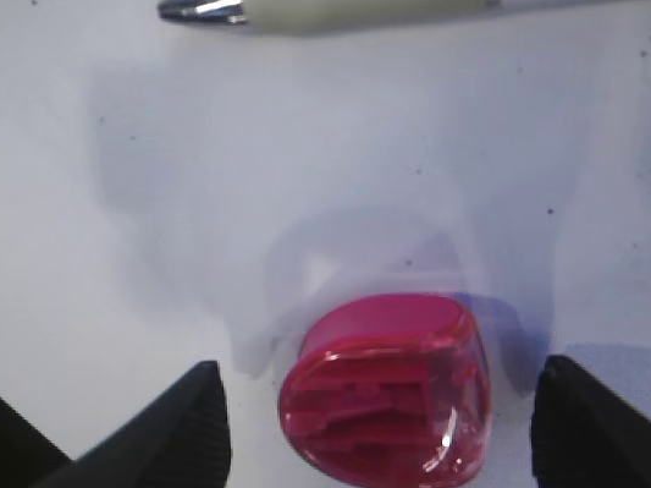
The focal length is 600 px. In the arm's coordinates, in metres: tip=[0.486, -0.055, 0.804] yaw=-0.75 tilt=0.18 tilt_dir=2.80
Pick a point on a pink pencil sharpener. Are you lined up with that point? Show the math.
Pink pencil sharpener: pixel (386, 391)
Going straight down, the gripper lands at: (376, 375)
Gap right in the picture ~ 0.003 m
Gap up in the picture ~ 0.003 m
Picture right, in the arm's axes = (cos(yaw), sin(yaw)) = (cos(-0.75), sin(-0.75)) = (0.732, -0.682)
Picture up, in the arm's axes = (-sin(yaw), cos(yaw)) = (0.682, 0.732)
Move = gap right * picture right + gap up * picture up = 0.003 * (0.732, -0.682) + 0.003 * (0.682, 0.732) = (0.004, 0.000) m
New position = tip + move = (0.486, -0.055) + (0.004, 0.000) = (0.490, -0.055) m
Length of the move = sqrt(0.004**2 + 0.000**2) = 0.004 m
Lined up (within 0.02 m)? 0.004 < 0.02, so yes
